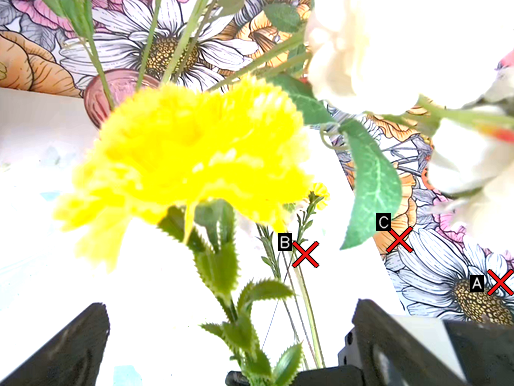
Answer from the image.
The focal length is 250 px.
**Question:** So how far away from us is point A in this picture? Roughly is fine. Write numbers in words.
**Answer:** Twenty-three inches

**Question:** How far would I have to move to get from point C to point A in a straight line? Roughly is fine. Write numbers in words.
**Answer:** Eight inches

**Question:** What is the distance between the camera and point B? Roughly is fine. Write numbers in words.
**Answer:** Twenty-three inches

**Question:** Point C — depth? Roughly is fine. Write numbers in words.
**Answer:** Twenty-nine inches

